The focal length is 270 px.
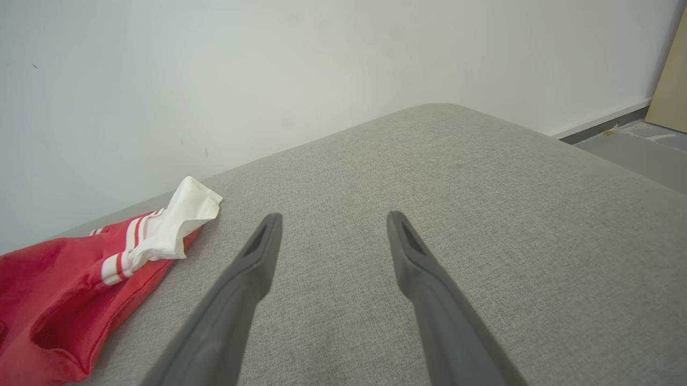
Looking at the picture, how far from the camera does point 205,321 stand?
0.207 feet

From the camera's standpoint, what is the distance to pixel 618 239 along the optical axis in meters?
0.169

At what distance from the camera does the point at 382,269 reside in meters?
0.192

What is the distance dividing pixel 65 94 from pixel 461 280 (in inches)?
28.04

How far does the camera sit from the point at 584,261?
0.163 m

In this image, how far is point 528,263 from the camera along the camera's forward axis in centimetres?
17.0

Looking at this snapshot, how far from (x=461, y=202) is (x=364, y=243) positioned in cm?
9.3

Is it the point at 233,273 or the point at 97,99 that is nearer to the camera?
the point at 233,273

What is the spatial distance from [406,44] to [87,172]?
2.383ft

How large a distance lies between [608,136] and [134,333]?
1.147 m

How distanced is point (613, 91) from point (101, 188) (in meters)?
1.347

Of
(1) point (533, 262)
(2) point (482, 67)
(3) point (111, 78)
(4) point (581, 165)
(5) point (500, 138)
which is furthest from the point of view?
(2) point (482, 67)

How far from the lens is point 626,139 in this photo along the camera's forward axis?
72.2 cm

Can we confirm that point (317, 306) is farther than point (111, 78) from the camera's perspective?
No

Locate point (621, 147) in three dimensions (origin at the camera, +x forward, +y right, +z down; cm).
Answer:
(70.0, 77.7, -19.0)

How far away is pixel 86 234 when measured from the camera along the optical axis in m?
0.351

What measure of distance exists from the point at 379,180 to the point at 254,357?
196 millimetres

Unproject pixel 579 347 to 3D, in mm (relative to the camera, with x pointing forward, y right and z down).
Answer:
(129, 120, 69)

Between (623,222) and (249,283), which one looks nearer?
(249,283)

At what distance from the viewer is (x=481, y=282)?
16.9 centimetres

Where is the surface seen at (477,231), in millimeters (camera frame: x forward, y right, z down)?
(199, 102, 14)

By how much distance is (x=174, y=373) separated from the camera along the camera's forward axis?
52 millimetres

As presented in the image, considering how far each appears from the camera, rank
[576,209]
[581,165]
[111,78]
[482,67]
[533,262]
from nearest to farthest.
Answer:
[533,262], [576,209], [581,165], [111,78], [482,67]
